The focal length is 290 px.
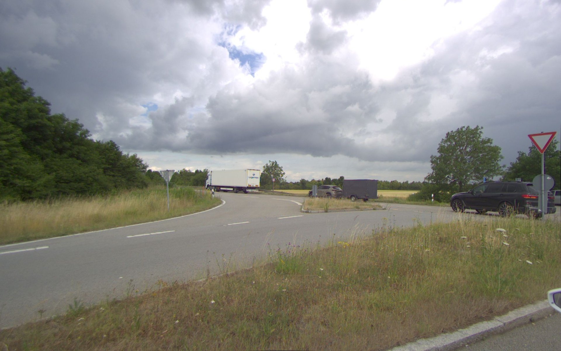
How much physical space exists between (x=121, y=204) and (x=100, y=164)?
14953 millimetres

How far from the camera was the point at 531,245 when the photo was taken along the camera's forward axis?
5.37m

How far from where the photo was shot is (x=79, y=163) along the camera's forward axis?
24.8m

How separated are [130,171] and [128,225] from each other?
28769mm

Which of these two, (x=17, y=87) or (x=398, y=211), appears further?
(x=17, y=87)

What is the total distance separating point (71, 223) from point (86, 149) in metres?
17.5

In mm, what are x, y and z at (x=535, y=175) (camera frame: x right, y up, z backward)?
(35937, 335, -40844)

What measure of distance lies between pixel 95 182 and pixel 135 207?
12643 millimetres

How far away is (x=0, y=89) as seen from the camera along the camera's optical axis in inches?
810

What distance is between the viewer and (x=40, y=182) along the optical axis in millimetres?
19536

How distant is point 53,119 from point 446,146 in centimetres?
3871

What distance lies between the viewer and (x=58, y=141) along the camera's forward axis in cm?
2488

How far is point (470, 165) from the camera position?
30336 mm

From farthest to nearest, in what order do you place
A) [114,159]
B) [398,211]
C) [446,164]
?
1. [114,159]
2. [446,164]
3. [398,211]

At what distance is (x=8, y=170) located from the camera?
18454 millimetres

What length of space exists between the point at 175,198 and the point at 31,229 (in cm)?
871

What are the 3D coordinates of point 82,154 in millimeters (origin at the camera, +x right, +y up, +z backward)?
(-17537, 1934, -25255)

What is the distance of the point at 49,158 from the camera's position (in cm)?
2253

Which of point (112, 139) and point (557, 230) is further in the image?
point (112, 139)

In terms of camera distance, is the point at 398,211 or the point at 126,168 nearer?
the point at 398,211

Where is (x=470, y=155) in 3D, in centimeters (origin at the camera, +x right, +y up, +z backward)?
(2325, 264, -3565)

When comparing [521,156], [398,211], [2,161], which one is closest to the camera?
[398,211]

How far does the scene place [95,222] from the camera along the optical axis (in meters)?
12.2
